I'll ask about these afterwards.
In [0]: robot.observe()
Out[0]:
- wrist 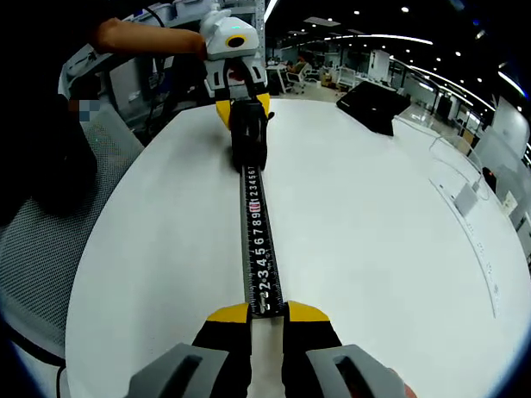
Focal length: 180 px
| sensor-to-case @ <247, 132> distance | 217 mm |
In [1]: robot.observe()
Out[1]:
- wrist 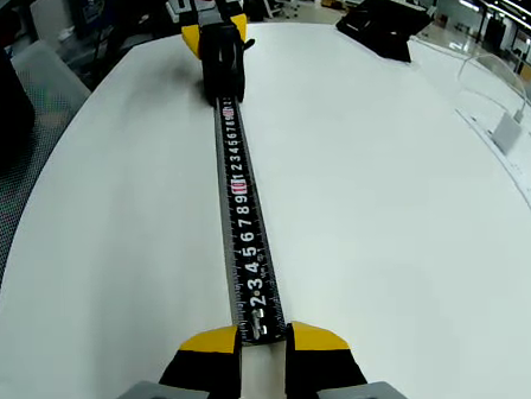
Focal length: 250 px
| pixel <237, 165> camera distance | 189 mm |
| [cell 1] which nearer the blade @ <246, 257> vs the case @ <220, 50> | the blade |
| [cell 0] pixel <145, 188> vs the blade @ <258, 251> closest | the blade @ <258, 251> |
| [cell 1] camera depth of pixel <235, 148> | 201 mm |
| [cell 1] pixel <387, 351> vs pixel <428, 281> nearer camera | pixel <387, 351> |
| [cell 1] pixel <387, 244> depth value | 158 mm |
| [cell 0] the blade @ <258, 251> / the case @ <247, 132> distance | 147 mm |
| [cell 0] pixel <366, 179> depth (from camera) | 232 mm |
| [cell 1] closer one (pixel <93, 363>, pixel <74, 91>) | pixel <93, 363> |
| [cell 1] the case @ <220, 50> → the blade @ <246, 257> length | 209 mm |
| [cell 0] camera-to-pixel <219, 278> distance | 138 mm |
